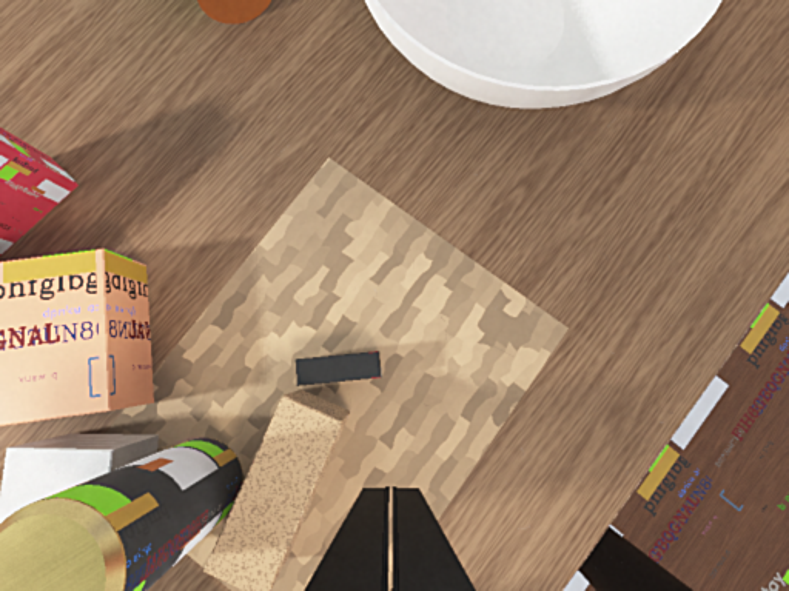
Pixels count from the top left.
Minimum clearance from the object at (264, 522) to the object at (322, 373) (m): 0.004 m
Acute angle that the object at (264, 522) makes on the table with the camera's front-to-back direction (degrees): 20°
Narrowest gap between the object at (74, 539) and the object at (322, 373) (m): 0.060 m
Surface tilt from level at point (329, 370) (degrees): 0°
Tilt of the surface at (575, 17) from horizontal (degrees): 32°
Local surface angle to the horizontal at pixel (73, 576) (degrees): 0°
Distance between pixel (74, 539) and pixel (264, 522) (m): 0.097 m
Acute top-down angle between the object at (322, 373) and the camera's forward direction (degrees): 82°
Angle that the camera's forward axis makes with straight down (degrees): 8°
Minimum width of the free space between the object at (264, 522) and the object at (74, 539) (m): 0.007 m
